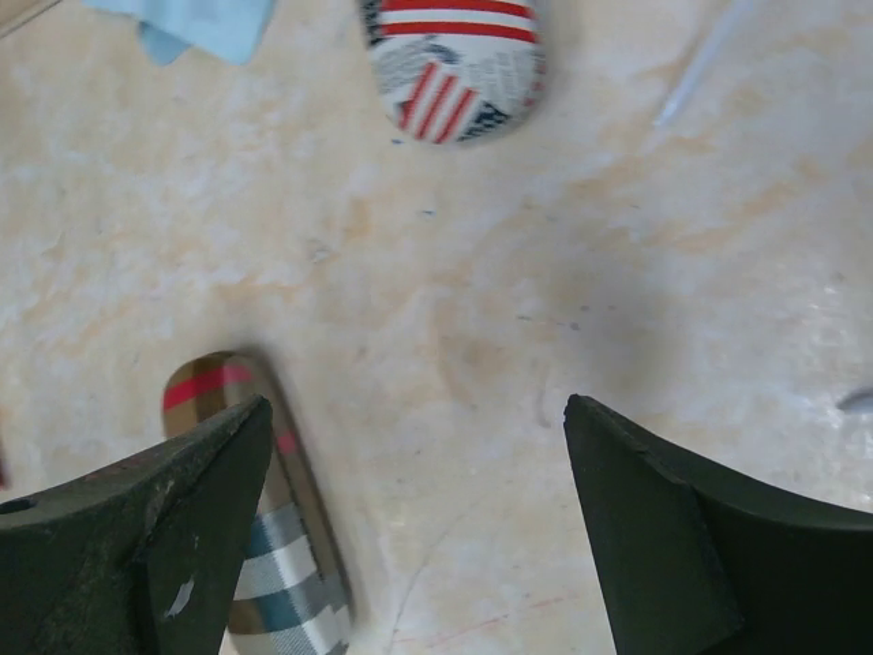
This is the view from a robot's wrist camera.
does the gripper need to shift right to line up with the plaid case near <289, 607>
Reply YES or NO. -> NO
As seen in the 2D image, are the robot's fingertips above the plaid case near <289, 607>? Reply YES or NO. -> YES
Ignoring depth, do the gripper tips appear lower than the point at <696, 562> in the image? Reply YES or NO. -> NO
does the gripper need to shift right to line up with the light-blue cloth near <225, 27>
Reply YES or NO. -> NO
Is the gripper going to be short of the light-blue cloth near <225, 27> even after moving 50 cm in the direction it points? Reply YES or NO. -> NO
